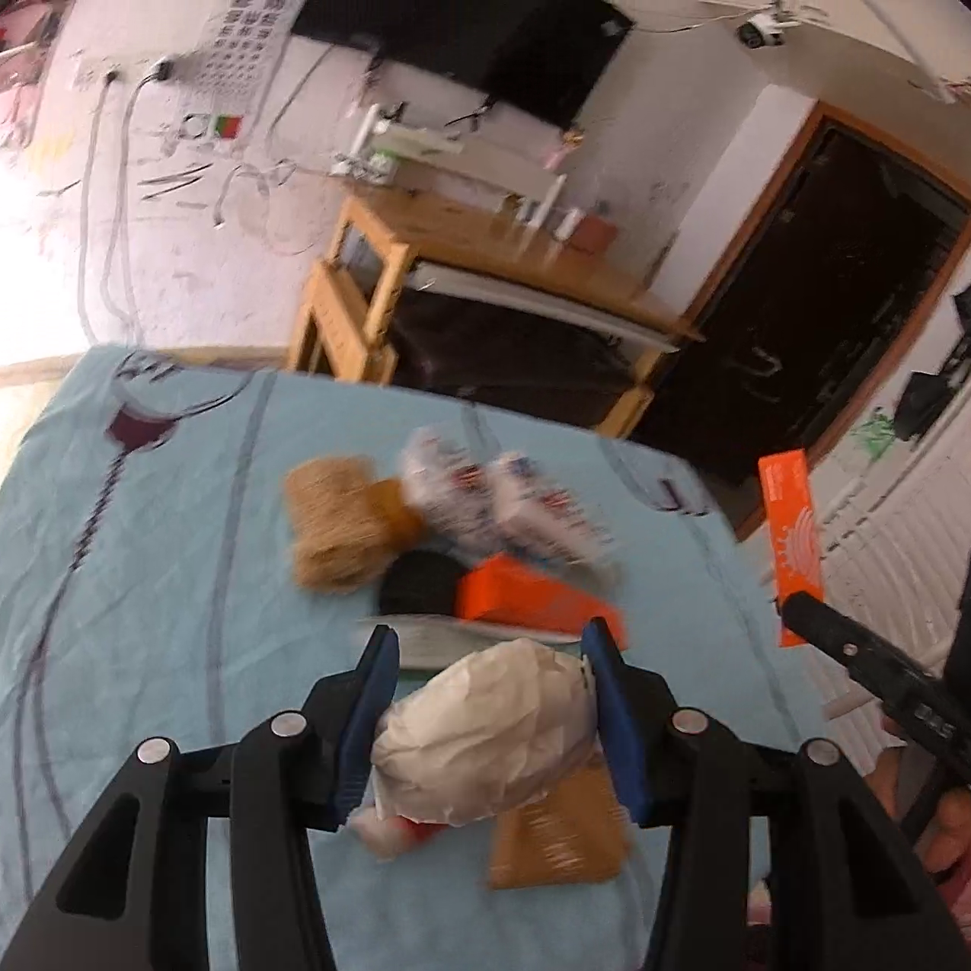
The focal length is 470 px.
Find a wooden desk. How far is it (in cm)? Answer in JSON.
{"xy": [486, 252], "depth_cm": 87.2}
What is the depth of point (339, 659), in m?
0.19
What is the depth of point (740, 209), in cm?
148.9
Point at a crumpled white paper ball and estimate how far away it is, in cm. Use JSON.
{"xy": [486, 743], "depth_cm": 7.9}
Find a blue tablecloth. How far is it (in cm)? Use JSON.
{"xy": [104, 647], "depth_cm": 13.9}
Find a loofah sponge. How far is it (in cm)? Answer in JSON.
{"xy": [332, 522], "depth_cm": 20.3}
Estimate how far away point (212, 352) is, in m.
1.29
